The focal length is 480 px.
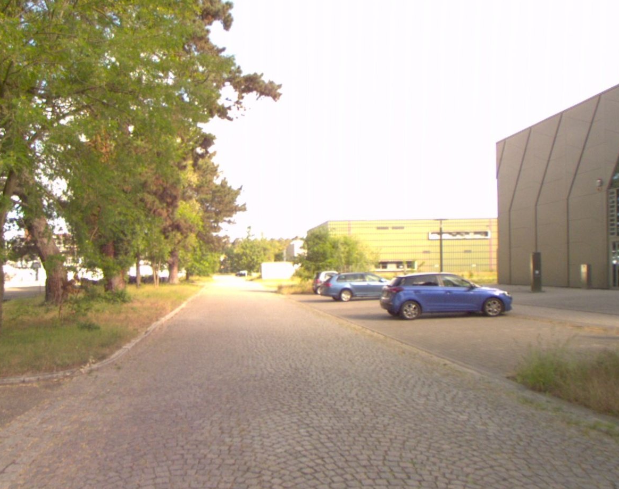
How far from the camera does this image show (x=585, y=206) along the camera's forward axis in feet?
95.2

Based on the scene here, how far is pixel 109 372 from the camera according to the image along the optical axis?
7.88m

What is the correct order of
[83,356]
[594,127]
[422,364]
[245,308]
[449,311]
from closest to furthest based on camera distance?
[83,356]
[422,364]
[449,311]
[245,308]
[594,127]

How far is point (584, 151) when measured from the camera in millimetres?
29131

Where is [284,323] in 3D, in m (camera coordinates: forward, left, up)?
(15.34, 0.94, -2.52)

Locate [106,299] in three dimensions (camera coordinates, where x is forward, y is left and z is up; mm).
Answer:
(17686, 7997, -2123)

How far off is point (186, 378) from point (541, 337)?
9.08 meters

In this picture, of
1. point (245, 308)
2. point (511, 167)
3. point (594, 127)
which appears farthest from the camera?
point (511, 167)

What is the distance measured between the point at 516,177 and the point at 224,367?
3118 cm

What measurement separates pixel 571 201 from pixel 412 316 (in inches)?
714

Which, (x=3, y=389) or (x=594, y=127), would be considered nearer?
(x=3, y=389)

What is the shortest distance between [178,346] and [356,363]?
4175 millimetres

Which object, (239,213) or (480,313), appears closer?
(480,313)

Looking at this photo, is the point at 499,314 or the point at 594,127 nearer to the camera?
the point at 499,314

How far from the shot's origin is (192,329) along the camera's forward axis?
539 inches

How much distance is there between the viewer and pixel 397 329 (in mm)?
14737

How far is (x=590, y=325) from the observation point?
14.5m

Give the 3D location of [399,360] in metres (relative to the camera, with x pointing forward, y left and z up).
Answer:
(9.57, -1.59, -2.23)

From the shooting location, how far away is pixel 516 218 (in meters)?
34.9

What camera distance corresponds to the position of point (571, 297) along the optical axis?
24021mm

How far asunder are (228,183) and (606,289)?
25525 millimetres

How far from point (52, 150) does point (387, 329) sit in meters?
11.2

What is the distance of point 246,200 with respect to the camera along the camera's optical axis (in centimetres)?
4964
